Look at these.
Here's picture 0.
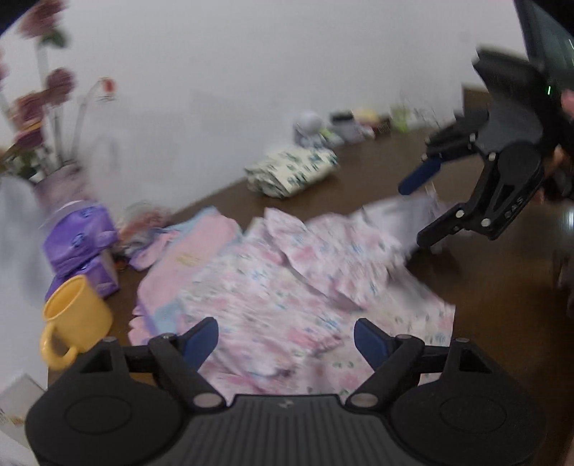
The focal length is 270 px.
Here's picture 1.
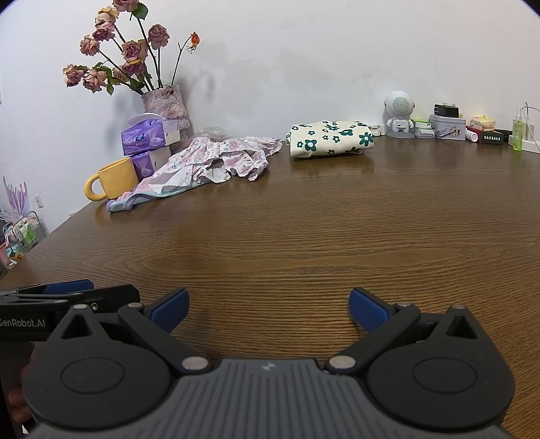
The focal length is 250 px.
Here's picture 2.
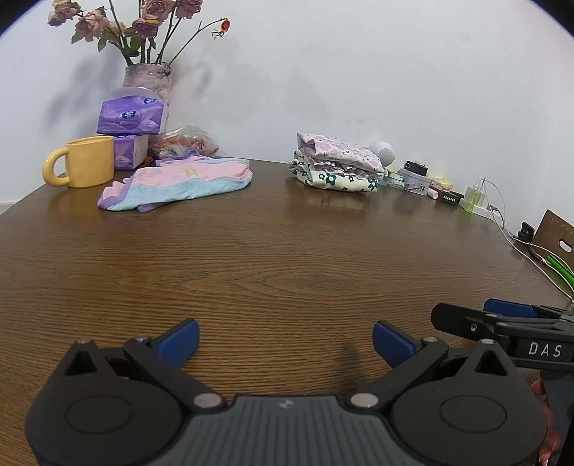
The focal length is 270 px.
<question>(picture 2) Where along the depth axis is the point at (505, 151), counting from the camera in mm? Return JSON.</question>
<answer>{"result_mm": 881}</answer>
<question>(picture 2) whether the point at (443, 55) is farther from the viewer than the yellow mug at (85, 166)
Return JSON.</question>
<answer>{"result": true}</answer>
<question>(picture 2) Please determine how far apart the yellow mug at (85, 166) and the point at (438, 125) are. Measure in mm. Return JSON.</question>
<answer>{"result_mm": 1044}</answer>
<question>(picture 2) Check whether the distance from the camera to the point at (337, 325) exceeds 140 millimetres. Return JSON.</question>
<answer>{"result": true}</answer>
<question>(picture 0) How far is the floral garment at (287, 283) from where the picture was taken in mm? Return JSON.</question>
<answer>{"result_mm": 312}</answer>
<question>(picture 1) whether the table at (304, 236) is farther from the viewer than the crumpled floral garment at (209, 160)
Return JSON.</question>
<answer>{"result": false}</answer>
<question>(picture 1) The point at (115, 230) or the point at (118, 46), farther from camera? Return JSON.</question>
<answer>{"result": "point at (118, 46)"}</answer>
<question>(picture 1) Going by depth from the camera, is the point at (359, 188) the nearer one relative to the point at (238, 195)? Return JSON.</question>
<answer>{"result": true}</answer>
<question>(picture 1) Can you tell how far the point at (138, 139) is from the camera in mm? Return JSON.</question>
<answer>{"result_mm": 548}</answer>
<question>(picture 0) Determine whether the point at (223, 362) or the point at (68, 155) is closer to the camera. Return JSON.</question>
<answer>{"result": "point at (223, 362)"}</answer>
